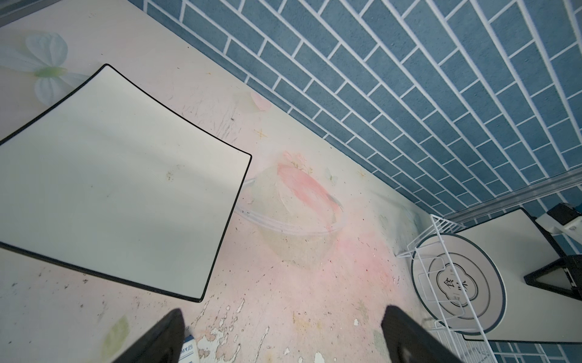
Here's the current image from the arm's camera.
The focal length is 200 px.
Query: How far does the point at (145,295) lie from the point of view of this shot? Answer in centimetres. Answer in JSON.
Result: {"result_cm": 20.8}
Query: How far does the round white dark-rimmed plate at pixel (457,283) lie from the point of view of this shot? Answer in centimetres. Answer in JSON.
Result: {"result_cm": 41.1}
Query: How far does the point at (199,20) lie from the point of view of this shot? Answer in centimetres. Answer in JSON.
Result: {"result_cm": 40.2}
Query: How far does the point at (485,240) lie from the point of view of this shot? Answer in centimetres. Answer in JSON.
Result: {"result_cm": 44.7}
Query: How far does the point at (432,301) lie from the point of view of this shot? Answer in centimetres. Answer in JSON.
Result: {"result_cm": 44.5}
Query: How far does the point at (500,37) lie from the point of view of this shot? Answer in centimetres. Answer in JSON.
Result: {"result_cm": 37.8}
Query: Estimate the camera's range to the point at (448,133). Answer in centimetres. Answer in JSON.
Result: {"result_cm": 53.5}
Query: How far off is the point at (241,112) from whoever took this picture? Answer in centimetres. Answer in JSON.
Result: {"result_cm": 40.8}
